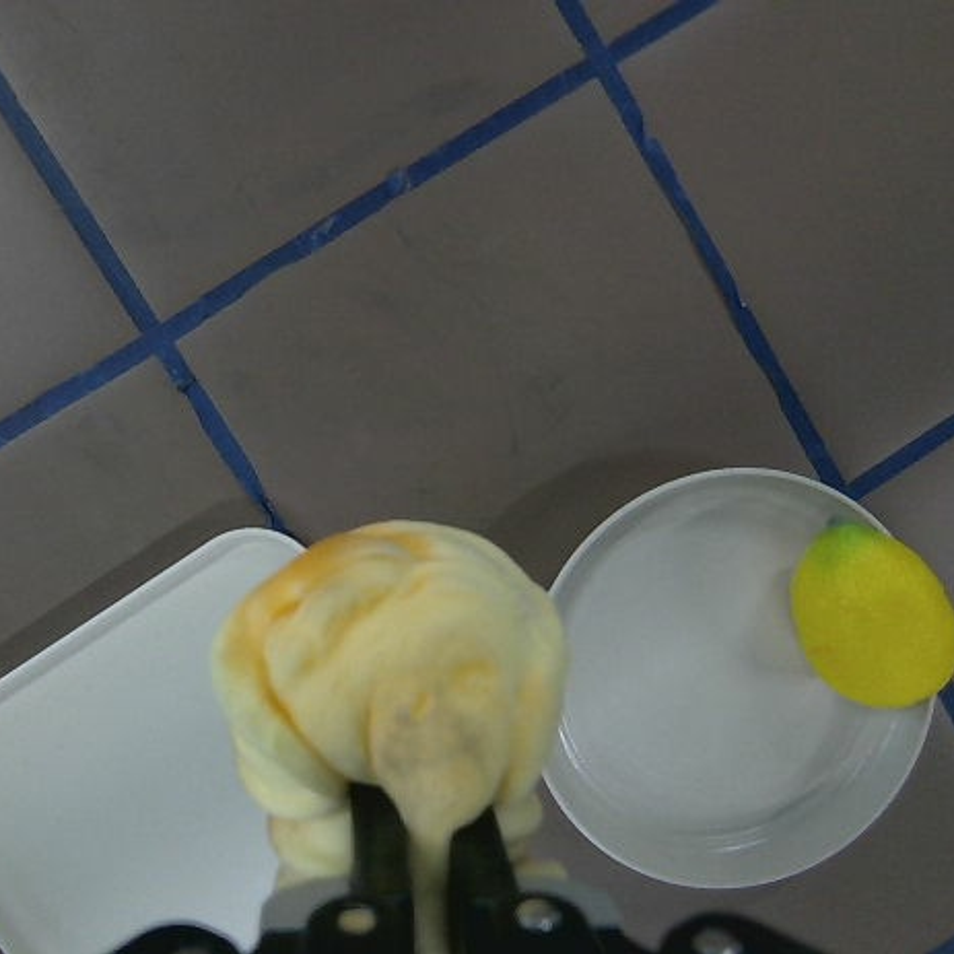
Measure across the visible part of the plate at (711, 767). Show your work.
Actual span: about 20.3 cm
Edges: (733, 886), (747, 468)
Span in the image = sqrt((747 - 733)^2 + (886 - 468)^2) = 418 px
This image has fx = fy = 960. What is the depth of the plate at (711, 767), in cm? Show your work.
Depth = focal length * actual span / span in the image = 960 * 20.3 / 418 = 46.6 cm
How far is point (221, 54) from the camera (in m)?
0.426
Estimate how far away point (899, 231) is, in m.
0.456
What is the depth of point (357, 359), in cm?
44.3
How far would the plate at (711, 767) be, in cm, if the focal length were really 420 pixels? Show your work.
Depth = focal length * actual span / span in the image = 420 * 20.3 / 418 = 20.4 cm
